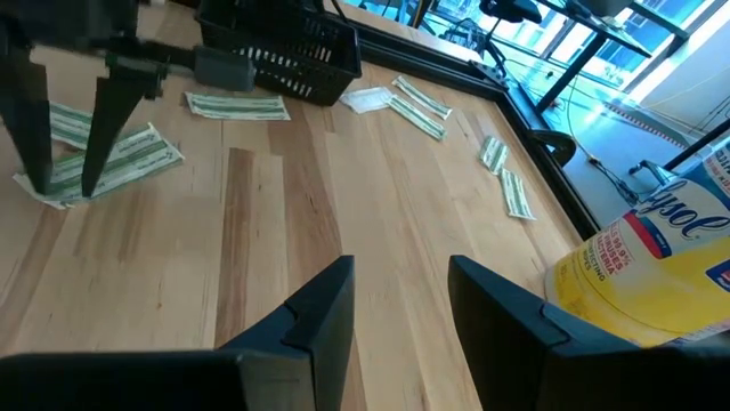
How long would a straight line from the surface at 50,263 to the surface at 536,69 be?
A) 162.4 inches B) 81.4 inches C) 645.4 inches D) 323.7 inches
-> A
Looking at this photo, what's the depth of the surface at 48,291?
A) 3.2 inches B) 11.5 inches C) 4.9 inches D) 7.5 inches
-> D
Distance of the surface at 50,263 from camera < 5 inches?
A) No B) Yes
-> A
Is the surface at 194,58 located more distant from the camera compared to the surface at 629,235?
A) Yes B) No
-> B
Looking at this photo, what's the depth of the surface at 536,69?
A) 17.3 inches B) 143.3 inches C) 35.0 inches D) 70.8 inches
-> B
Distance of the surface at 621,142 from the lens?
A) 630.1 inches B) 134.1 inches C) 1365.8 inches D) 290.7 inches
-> B
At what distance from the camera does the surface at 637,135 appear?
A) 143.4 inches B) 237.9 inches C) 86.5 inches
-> A
